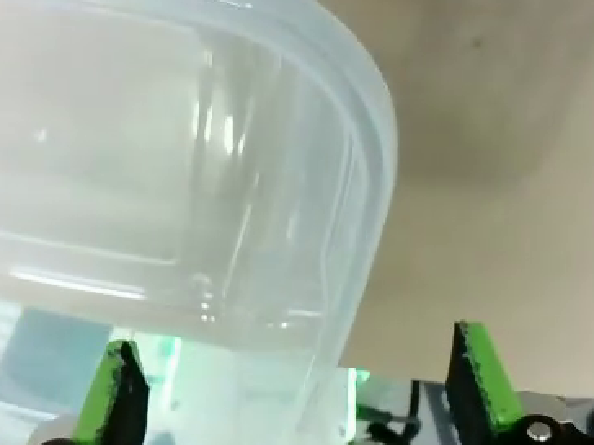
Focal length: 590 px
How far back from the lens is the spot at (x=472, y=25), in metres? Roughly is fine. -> The spot at (x=472, y=25) sits 0.19 m from the camera.
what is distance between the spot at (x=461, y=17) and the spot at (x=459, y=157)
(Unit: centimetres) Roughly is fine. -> distance from the spot at (x=461, y=17) to the spot at (x=459, y=157) is roughly 6 cm
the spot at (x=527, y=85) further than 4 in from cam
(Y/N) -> Y.
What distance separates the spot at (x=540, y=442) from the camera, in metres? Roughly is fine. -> The spot at (x=540, y=442) has a depth from the camera of 0.09 m.
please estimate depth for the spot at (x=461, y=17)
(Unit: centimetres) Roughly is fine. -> The depth of the spot at (x=461, y=17) is 18 cm.
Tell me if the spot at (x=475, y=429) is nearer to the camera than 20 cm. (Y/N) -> Y.
